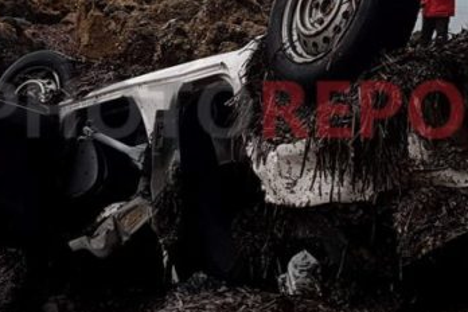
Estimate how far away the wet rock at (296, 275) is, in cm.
444.5
